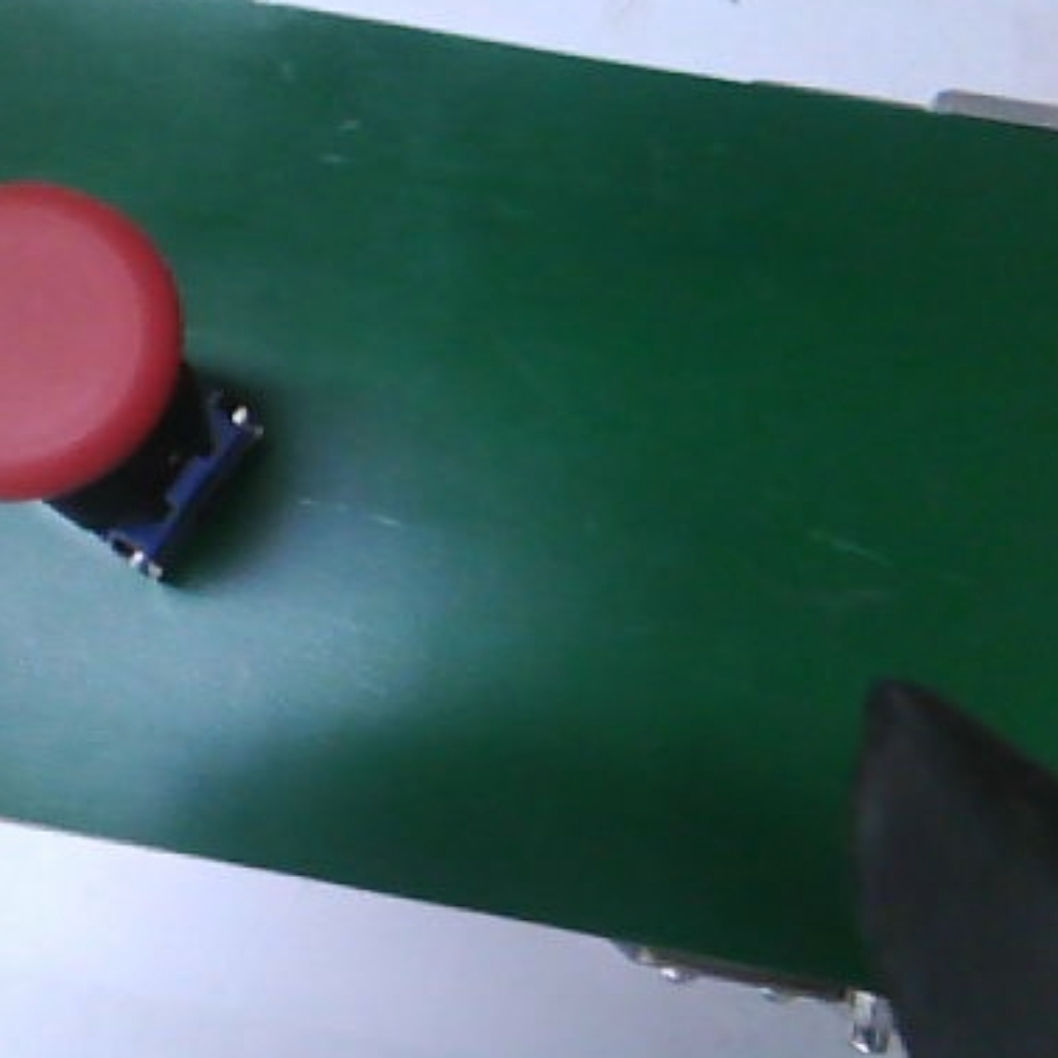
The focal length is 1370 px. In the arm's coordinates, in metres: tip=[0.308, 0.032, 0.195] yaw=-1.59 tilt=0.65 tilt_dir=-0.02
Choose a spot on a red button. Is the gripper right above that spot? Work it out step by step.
Red button: pixel (18, 337)
Where the gripper would land: (427, 816)
Error right in the image ≈ -0.042 m
Error up in the image ≈ 0.048 m
Image right, in the arm's axes = (cos(yaw), sin(yaw)) = (cos(-1.59), sin(-1.59)) = (-0.019, -1.000)
Image up, in the arm's axes = (-sin(yaw), cos(yaw)) = (1.000, -0.019)
Move = error right * image right + error up * image up = -0.042 * (-0.019, -1.000) + 0.048 * (1.000, -0.019) = (0.049, 0.041) m
Goal = tip + move = (0.308, 0.032) + (0.049, 0.041) = (0.357, 0.073) m
Length of the move = sqrt(0.049^2 + 0.041^2) = 0.064 m
Lined up (within 0.02 m)? 0.064 >= 0.02, so no
